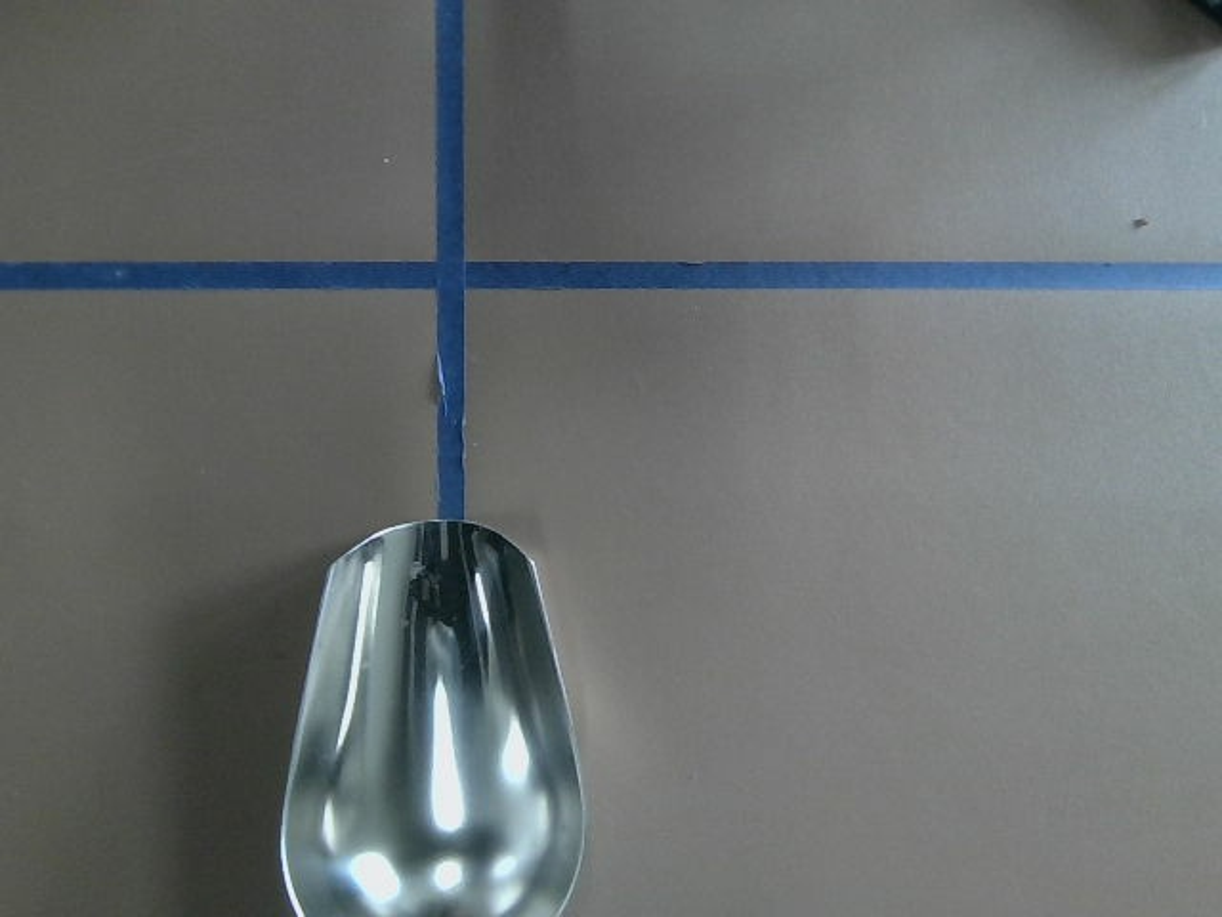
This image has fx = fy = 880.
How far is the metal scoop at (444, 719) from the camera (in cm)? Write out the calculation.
True span ≈ 9.0 cm
Edge pixels: (300, 719), (569, 719)
Apparent span = 569 - 300 = 269 px
Depth = focal length × true span / apparent span = 880 × 9.0 / 269 = 29.4 cm
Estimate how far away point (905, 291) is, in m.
0.330
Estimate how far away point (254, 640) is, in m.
0.321
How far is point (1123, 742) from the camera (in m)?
0.335
